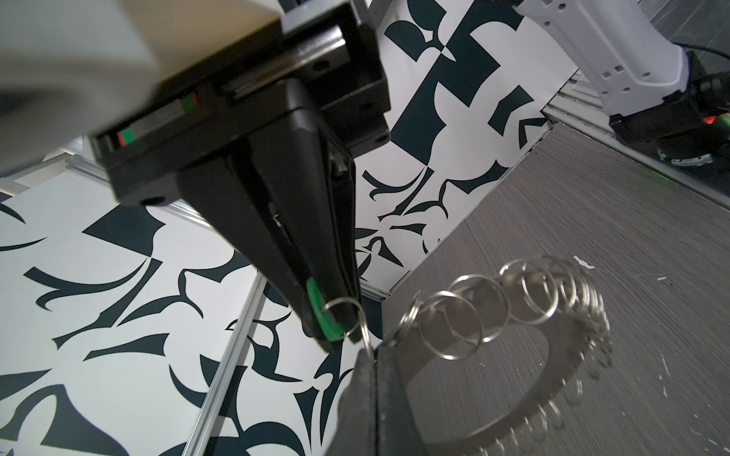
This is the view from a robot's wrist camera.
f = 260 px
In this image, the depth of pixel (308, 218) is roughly 8 cm.
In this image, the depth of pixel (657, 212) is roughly 36 cm.
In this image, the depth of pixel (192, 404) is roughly 49 cm.
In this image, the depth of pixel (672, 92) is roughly 28 cm.
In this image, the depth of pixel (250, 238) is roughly 8 cm.
